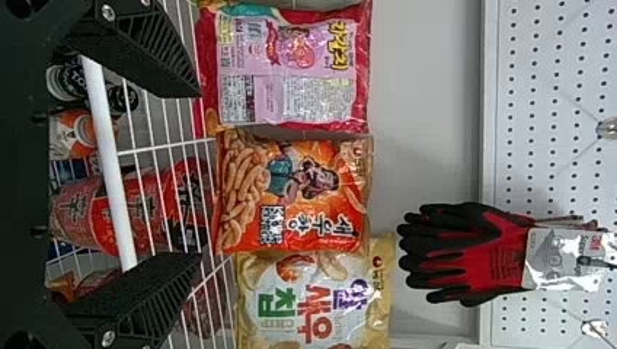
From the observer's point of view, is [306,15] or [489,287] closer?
[489,287]

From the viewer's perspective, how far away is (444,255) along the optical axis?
0.38 meters

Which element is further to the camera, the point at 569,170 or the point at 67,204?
the point at 67,204

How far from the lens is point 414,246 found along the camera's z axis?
14.93 inches

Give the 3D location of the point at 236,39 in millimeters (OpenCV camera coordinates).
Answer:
(-88, -153, 361)

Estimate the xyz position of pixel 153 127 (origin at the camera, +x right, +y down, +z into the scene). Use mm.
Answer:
(-256, -73, 503)

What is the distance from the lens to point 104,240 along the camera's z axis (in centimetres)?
43.4

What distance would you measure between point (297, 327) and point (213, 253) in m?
0.15

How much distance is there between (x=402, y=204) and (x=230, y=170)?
254mm

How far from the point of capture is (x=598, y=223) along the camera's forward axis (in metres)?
0.41

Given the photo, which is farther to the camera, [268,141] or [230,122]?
[268,141]

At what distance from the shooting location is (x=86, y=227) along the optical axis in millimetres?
431

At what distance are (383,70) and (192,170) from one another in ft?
1.01

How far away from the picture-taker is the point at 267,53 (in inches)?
14.52

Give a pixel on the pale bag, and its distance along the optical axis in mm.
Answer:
(313, 306), 437 mm

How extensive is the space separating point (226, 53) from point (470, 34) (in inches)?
12.47

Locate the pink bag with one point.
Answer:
(287, 66)

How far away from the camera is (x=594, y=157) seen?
0.39 metres

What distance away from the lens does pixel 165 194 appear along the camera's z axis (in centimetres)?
42.3
